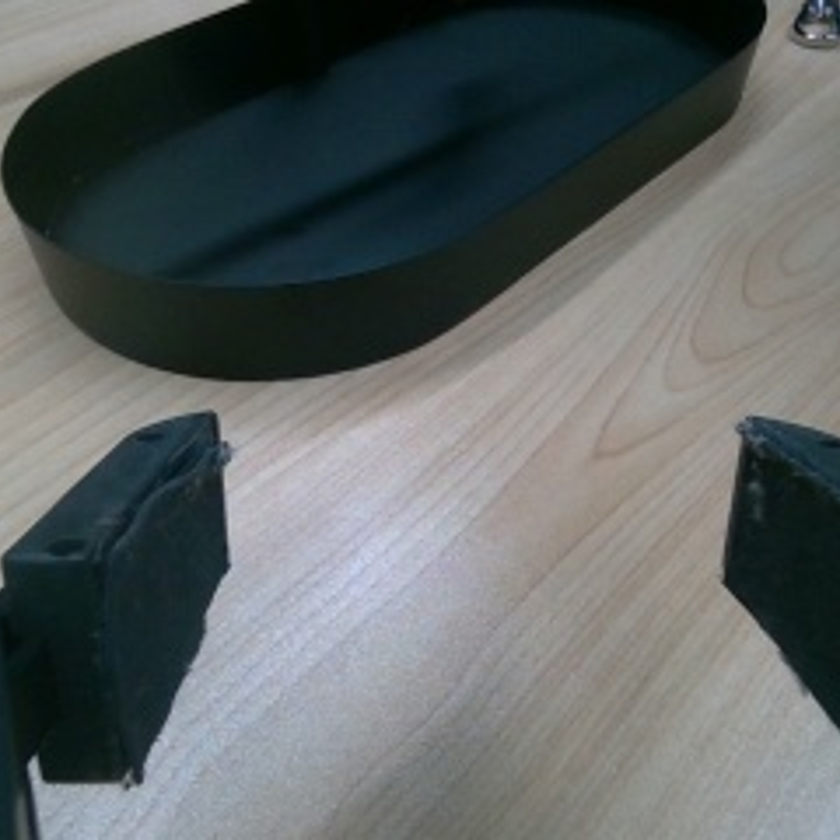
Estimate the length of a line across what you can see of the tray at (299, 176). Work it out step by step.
Actual size ≈ 18.6 cm
Edge pixels: (8, 189), (631, 189)
Apparent size = 631 - 8 = 623 px
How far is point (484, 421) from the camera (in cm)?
18.5
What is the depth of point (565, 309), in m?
0.21
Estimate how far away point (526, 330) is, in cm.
20.7
